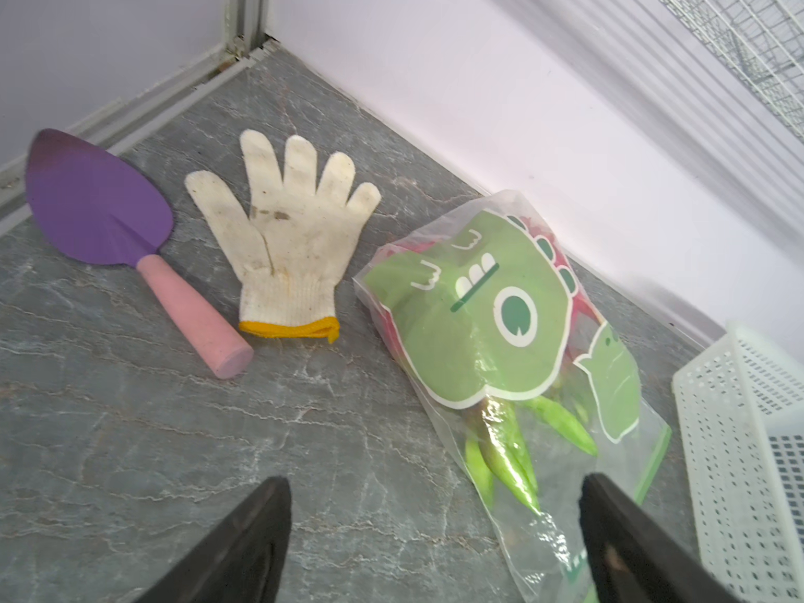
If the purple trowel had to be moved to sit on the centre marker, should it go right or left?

Right

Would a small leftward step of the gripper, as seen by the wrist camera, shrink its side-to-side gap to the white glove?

Yes

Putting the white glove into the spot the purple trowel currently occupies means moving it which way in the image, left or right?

Left

